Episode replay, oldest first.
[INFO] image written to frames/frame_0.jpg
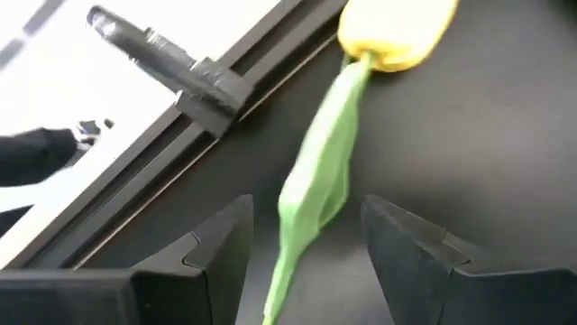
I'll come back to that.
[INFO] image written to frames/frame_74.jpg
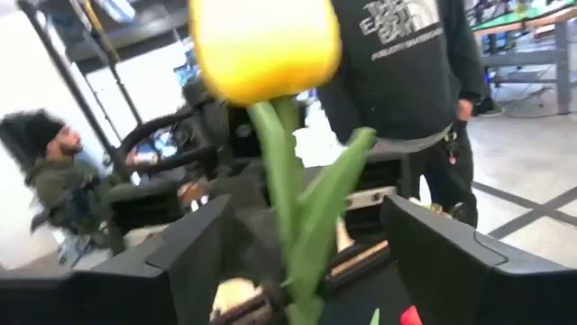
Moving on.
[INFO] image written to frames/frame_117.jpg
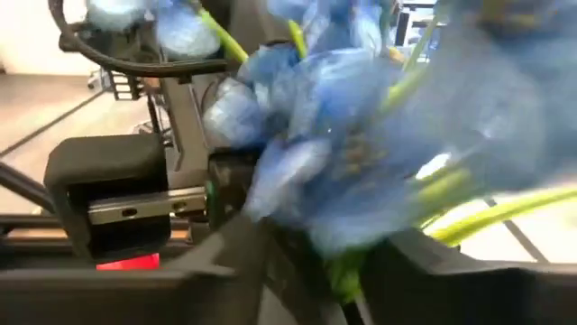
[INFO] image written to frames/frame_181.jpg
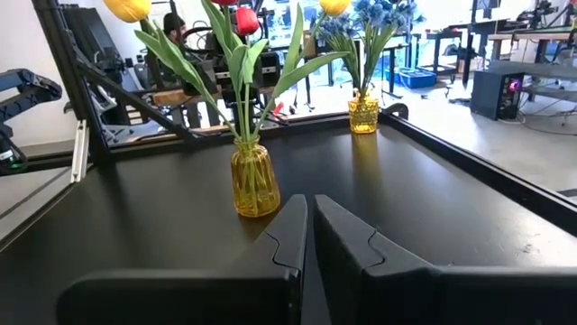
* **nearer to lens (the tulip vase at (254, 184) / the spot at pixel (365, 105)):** the tulip vase at (254, 184)
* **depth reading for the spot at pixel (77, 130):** 26.2 inches
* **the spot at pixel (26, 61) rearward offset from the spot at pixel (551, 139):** 35.8 inches
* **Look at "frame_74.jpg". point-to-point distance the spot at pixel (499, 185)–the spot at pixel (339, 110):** 66.6 inches
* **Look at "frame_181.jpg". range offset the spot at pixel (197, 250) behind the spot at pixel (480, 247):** 2.0 inches
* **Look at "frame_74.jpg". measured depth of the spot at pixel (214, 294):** 3.3 inches
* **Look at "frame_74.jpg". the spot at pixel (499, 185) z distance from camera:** 79.1 inches
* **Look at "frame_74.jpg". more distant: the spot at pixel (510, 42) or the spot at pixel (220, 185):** the spot at pixel (510, 42)
